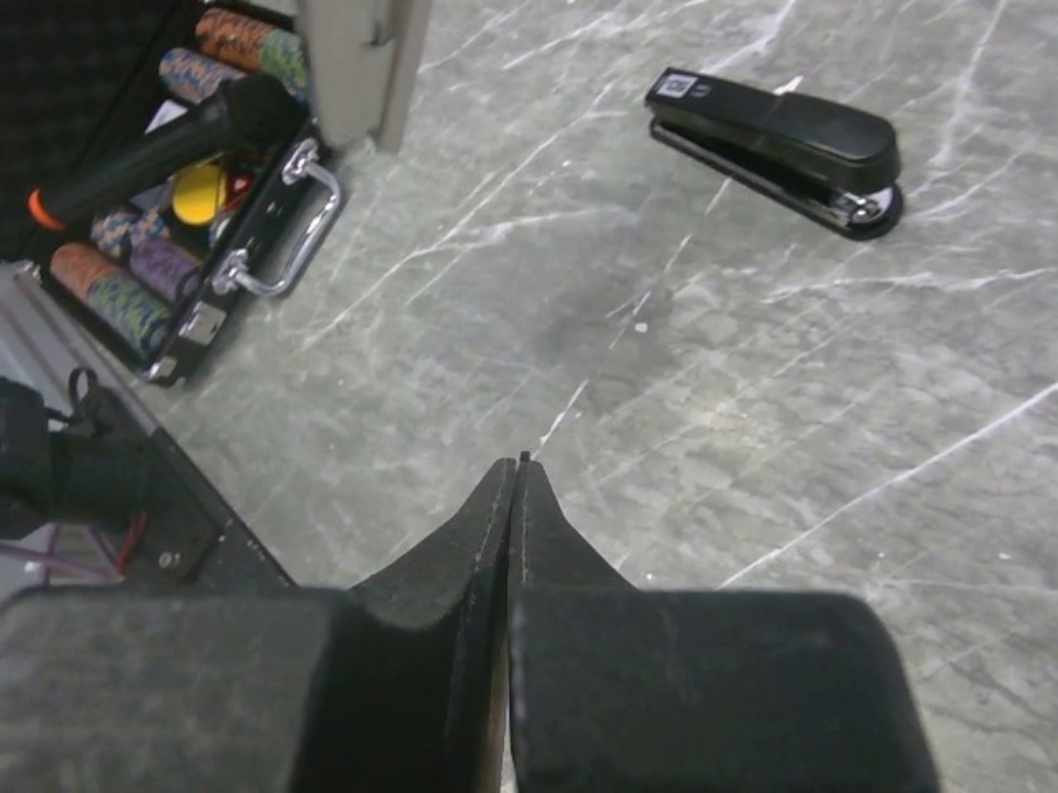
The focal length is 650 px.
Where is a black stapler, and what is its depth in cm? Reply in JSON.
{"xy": [817, 156], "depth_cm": 30.2}
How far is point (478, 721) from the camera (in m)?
0.064
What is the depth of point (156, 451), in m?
0.487
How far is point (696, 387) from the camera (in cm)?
35.0
